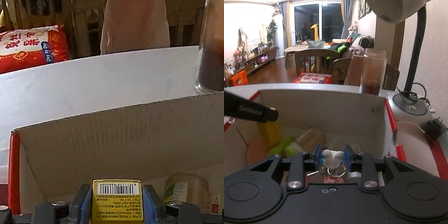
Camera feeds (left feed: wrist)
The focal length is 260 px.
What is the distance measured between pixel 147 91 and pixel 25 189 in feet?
0.841

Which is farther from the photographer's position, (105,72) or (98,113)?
(105,72)

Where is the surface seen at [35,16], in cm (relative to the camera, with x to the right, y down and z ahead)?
(-47.0, -58.9, 150.8)

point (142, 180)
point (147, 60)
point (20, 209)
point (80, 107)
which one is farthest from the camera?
point (147, 60)

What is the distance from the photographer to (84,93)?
0.395 metres

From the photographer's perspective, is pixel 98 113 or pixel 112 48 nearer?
pixel 98 113

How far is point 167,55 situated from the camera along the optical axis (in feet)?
1.542

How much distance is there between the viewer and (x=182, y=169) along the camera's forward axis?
27.6cm

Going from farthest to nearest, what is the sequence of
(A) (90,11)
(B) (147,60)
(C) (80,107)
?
(A) (90,11), (B) (147,60), (C) (80,107)

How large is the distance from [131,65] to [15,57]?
1.806 feet

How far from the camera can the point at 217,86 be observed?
0.365 metres

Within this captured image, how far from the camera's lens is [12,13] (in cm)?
154.5

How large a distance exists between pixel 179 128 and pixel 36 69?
305mm

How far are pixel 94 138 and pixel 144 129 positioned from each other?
4.3cm

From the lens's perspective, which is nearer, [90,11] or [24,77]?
[24,77]

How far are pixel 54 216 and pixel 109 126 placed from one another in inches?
5.15

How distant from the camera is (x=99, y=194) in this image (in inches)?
5.09

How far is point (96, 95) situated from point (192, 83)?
6.06 inches

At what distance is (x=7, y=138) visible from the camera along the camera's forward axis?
33.3 centimetres

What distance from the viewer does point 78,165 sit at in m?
0.235

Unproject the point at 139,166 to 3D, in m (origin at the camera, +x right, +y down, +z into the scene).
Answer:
(0.027, 0.053, 0.255)

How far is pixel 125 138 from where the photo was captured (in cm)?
22.6

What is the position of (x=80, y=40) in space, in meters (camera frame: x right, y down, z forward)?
(-0.101, -0.224, 0.804)
